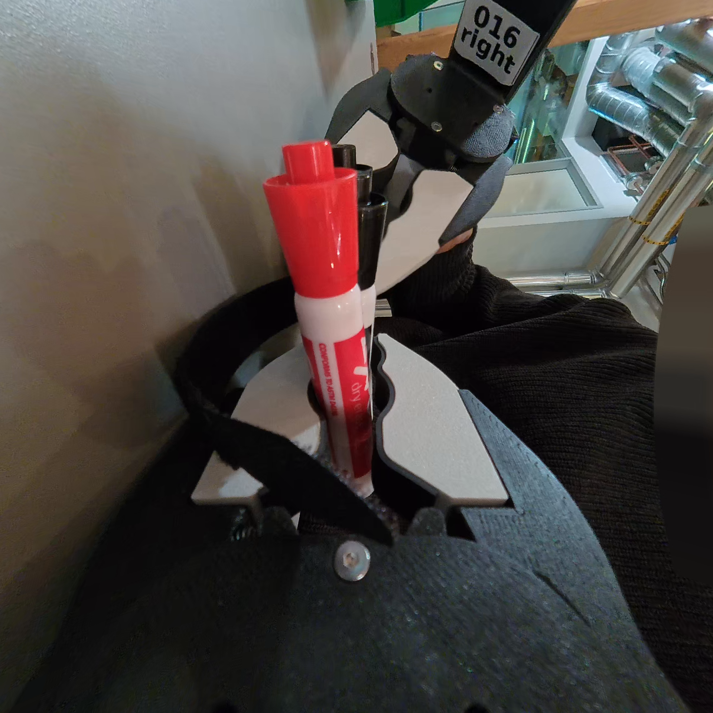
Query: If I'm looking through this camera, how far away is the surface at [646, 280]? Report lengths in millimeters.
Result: 2771 mm
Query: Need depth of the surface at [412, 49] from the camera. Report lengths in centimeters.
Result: 204.3 cm
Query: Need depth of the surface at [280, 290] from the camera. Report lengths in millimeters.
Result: 117 mm
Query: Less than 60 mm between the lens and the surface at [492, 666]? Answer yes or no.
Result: Yes
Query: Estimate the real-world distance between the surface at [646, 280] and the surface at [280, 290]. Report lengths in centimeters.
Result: 386.0 cm
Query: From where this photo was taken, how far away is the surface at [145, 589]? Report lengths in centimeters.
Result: 5.0 cm
